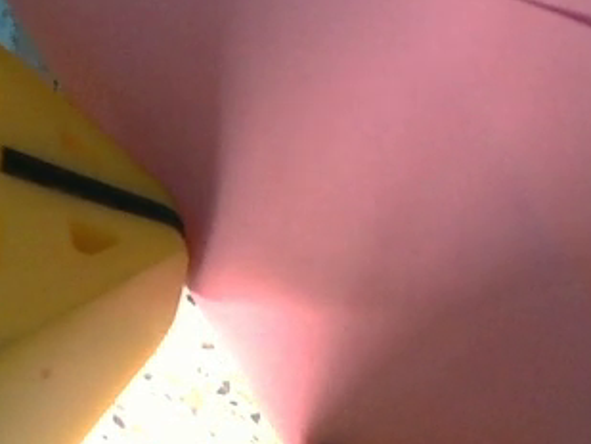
(1) Work out how far point x=291, y=305 is from the camera's viewpoint. Answer in centimeters. No need to be exact. Answer in JSON.
Solution: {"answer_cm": 8}
(2) Find the distance between point x=261, y=370 and the camera. Answer in centimeters. No need to be exact. Answer in JSON.
Solution: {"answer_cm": 9}
(3) Estimate how far from the lens point x=360, y=117 is. Answer in centimeters. No need to be exact. Answer in JSON.
Solution: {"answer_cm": 7}
(4) Find the distance between point x=358, y=140 and the camera. Answer in centimeters. No need to be exact. Answer in JSON.
Solution: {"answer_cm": 7}
(5) Point x=232, y=177 — depth? Answer in centimeters. No need to be exact. Answer in JSON.
Solution: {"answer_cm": 8}
(6) From this vantage point, how far off is point x=203, y=8? Answer in centimeters. No need to be exact. Answer in JSON.
Solution: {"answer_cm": 7}
(7) How far is point x=306, y=52 from me, looking through this camera? Answer in centimeters. No need to be exact. Answer in JSON.
Solution: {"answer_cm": 7}
